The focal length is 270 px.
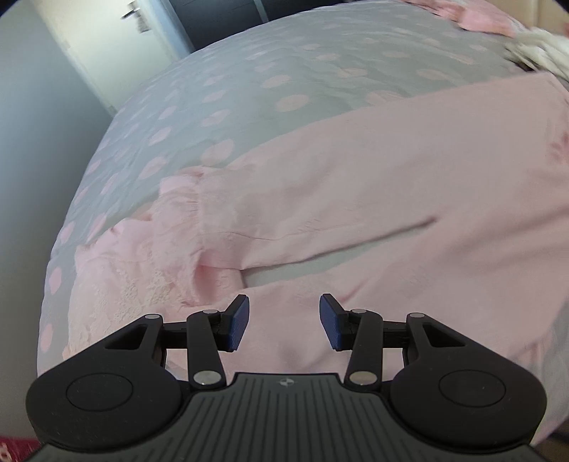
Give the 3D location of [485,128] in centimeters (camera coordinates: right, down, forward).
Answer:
(34.0, -18.8, 33.2)

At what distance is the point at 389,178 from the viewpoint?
0.33m

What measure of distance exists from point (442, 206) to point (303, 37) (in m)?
0.86

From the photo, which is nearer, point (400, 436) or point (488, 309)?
point (400, 436)

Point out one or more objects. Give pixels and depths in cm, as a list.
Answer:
- spotted bedspread (270, 68): 65.1 cm
- pink garment (373, 185): 33.2 cm

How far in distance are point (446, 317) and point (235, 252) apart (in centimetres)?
23.9

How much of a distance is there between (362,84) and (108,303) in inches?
23.83

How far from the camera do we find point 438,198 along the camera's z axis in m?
0.29

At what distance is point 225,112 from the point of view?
560 millimetres

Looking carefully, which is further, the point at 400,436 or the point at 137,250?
the point at 137,250

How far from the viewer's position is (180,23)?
158.0 centimetres

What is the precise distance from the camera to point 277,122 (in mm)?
472

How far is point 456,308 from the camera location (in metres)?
0.23

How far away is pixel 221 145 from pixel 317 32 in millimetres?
704

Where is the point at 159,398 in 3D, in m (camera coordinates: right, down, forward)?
(-0.030, 0.038, 0.049)

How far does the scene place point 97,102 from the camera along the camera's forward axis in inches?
70.16

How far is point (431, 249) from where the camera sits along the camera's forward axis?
0.27 metres
